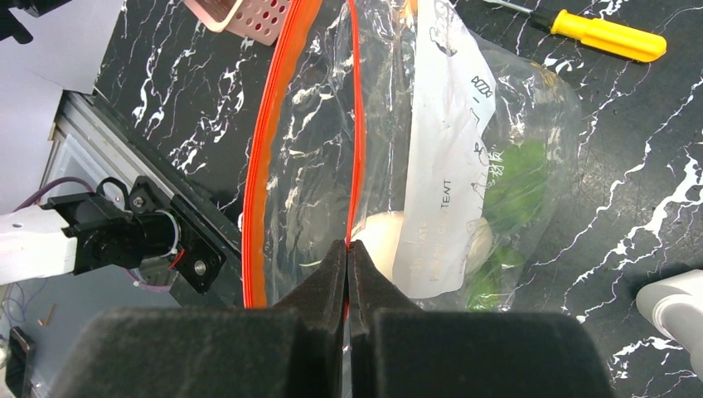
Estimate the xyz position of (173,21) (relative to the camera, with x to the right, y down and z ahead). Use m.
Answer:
(-0.249, -0.253, 0.496)

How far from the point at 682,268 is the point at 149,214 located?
0.566 meters

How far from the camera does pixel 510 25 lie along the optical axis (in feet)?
1.063

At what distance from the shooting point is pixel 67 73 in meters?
0.580

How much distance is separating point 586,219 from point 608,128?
0.255ft

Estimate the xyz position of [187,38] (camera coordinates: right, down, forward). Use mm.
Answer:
(-224, -224, 486)

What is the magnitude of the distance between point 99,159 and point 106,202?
0.230 m

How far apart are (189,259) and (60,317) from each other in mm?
365

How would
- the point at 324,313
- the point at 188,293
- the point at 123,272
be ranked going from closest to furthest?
the point at 324,313 < the point at 188,293 < the point at 123,272

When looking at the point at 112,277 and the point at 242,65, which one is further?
the point at 112,277

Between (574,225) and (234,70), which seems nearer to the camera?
(574,225)

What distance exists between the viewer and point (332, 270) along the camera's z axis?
0.352ft

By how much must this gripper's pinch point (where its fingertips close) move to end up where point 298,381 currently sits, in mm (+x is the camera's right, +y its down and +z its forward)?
(-4, 1, -109)

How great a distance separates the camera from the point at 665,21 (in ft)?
0.917

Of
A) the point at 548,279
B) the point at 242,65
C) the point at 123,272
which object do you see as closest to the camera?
the point at 548,279

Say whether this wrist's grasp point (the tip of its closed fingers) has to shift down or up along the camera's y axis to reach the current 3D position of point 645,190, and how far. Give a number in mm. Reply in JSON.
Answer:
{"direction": "up", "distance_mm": 29}

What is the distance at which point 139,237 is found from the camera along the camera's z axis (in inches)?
16.98

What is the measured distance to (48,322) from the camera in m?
0.665

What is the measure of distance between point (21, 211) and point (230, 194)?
0.207 m

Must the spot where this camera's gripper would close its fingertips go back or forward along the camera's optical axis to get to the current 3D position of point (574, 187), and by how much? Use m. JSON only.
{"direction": "forward", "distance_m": 0.161}

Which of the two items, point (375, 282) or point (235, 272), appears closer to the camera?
point (375, 282)

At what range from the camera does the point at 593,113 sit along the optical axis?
0.301 meters

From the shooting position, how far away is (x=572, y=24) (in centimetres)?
29.1

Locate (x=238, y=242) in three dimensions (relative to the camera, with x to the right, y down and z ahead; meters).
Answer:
(-0.149, 0.052, 0.472)

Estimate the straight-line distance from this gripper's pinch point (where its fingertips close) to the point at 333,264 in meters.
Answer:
0.036

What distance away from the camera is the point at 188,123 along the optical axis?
1.619 feet

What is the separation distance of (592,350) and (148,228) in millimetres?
505
